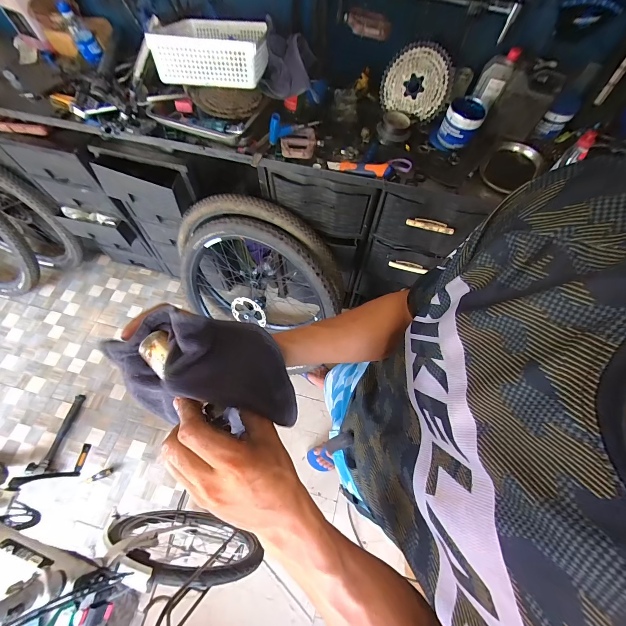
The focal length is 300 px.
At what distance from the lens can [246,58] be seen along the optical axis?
26.25 inches

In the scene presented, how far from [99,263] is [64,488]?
44.51 inches

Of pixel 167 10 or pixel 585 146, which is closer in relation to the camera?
pixel 585 146

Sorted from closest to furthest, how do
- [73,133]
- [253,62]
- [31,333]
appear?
[253,62], [73,133], [31,333]

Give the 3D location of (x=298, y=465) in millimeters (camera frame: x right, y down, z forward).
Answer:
(-64, 651, 1270)

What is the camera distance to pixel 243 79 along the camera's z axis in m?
0.698

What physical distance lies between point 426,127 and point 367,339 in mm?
816

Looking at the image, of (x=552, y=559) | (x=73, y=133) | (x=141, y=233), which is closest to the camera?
(x=552, y=559)

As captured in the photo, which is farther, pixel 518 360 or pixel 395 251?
pixel 395 251

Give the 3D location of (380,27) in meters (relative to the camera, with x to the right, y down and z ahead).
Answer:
(0.152, -0.646, 0.671)

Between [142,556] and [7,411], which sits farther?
[7,411]

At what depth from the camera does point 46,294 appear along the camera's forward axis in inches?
63.28

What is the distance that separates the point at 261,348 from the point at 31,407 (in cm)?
165.9

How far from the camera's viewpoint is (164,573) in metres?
0.752

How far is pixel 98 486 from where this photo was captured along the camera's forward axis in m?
1.222

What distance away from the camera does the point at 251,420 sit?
0.276 metres

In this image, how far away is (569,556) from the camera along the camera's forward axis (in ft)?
0.494

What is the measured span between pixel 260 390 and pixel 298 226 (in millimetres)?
796

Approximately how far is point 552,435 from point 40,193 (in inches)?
70.16

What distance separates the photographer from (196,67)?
2.227ft

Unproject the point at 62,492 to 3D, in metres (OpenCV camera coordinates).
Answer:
(-1.060, 0.758, 1.254)

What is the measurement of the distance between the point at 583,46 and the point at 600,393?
108.7 cm

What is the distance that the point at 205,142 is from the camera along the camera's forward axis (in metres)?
0.861
